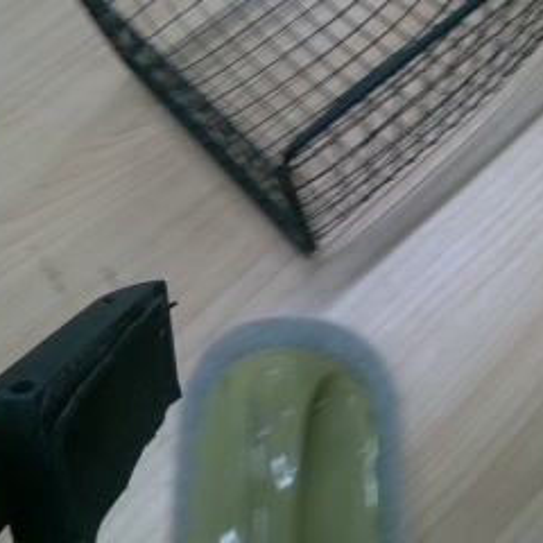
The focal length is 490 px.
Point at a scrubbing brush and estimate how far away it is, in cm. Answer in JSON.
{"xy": [290, 424], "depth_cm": 16.4}
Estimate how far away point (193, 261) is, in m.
0.22
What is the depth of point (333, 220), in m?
0.22
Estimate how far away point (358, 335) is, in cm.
20.1
